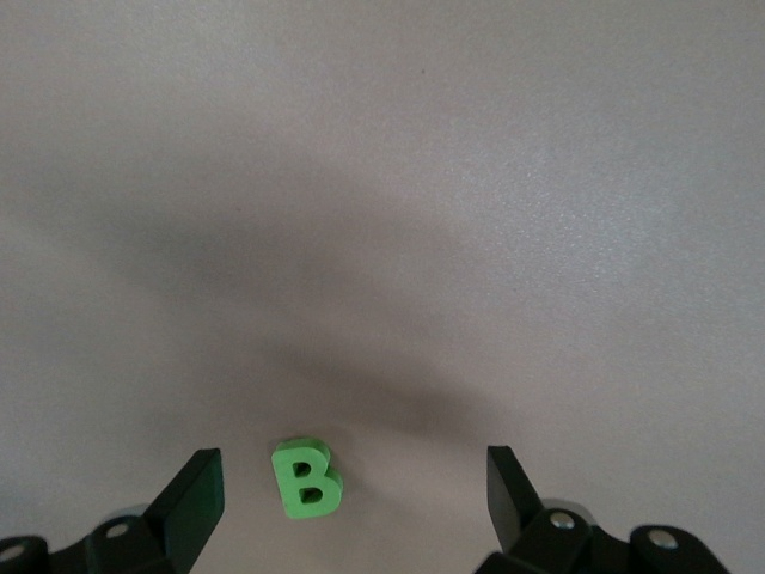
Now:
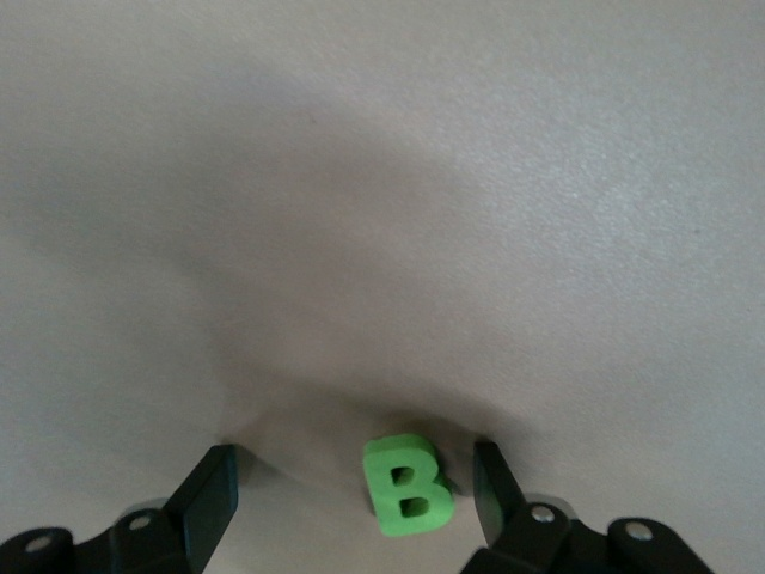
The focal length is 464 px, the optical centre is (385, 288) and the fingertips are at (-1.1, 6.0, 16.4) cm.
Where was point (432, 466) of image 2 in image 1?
[323, 462]
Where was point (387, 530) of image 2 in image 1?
[291, 513]
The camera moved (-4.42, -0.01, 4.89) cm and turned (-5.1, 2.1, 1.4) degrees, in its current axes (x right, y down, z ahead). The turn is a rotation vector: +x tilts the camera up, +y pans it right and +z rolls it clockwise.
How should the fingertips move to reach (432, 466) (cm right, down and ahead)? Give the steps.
In image 1: (323, 462)
Lens distortion: small
Corrected for the turn = (323, 462) rotated by (5.1, -2.1, -1.4) degrees = (311, 419)
Parallax in x = 311 - 432 = -121 px
Pixels from centre = 311 - 385 = -74 px
Depth = (focal length * move right - pixels from centre * move ahead) / parallax = (464 * (-4.42) - (-74) * 4.89) / (-121) = (-2050.88 - (-361.86)) / (-121) = -1689.02 / (-121) = 14.0 cm
Right of the camera = (x - centre x) * depth / focal length = (432 - 385) * 14.0 / 464 = 1.4 cm
Down from the camera = (y - centre y) * depth / focal length = (466 - 288) * 14.0 / 464 = 5.4 cm
From the fingertips = (right, down, depth) - fingertips = (1.4, 5.4, 14.0) - (-1.1, 6.0, 16.4) = (2.5, -0.6, -2.4) cm
Between the fingers? maybe
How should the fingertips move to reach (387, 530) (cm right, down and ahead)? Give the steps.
In image 1: (291, 513)
Lens distortion: small
Corrected for the turn = (291, 513) rotated by (5.1, -2.1, -1.4) degrees = (282, 468)
Parallax in x = 282 - 387 = -105 px
Pixels from centre = 282 - 385 = -103 px
Depth = (focal length * move right - pixels from centre * move ahead) / parallax = (464 * (-4.42) - (-103) * 4.89) / (-105) = (-2050.88 - (-503.67)) / (-105) = -1547.21 / (-105) = 14.7 cm
Right of the camera = (x - centre x) * depth / focal length = (387 - 385) * 14.7 / 464 = 0.1 cm
Down from the camera = (y - centre y) * depth / focal length = (530 - 288) * 14.7 / 464 = 7.7 cm
From the fingertips = (right, down, depth) - fingertips = (0.1, 7.7, 14.7) - (-1.1, 6.0, 16.4) = (1.2, 1.7, -1.7) cm
Between the fingers? maybe
